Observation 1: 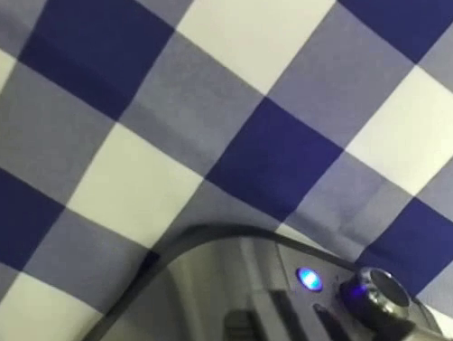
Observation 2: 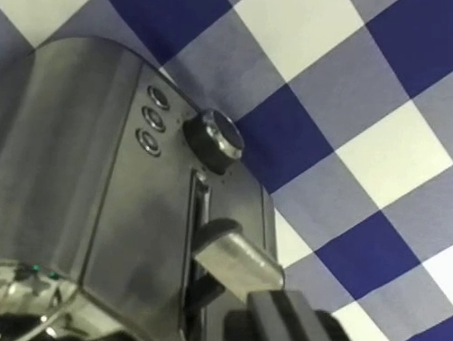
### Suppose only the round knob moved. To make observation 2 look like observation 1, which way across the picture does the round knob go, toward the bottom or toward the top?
Toward the bottom

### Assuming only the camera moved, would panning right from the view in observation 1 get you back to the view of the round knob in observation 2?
Yes

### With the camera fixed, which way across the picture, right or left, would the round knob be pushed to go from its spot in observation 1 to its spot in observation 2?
Left

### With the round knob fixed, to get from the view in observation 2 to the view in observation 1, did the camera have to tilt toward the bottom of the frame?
No

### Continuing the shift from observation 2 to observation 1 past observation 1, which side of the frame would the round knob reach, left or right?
Right

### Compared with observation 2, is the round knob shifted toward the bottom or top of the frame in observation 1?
Bottom

